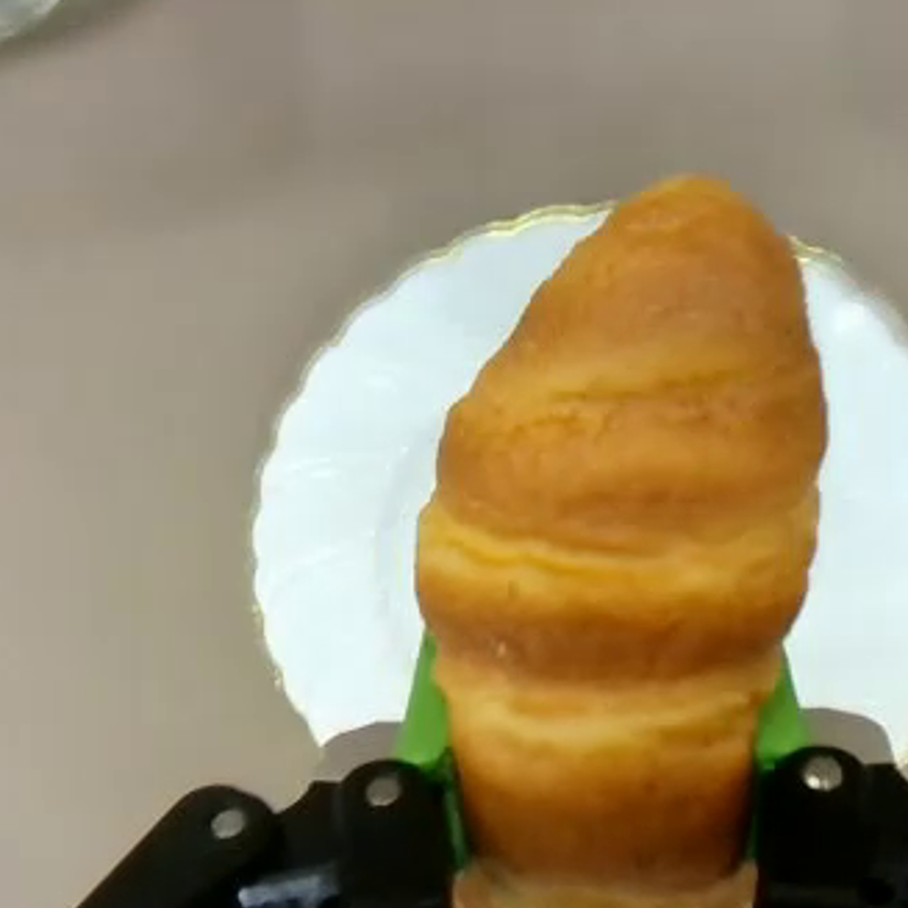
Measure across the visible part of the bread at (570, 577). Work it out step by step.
Actual size ~ 4.4 cm
Edges: (420, 549), (791, 620)
Apparent size = sqrt((791 - 420)**2 + (620 - 549)**2) = 378 px
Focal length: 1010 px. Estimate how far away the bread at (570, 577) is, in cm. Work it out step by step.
Depth = focal length * actual size / apparent size = 1010 * 4.4 / 378 = 11.8 cm
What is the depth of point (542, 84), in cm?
27.0
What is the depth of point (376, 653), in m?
0.306
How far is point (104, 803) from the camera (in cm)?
34.5
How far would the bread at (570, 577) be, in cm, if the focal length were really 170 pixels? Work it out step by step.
Depth = focal length * actual size / apparent size = 170 * 4.4 / 378 = 2.0 cm
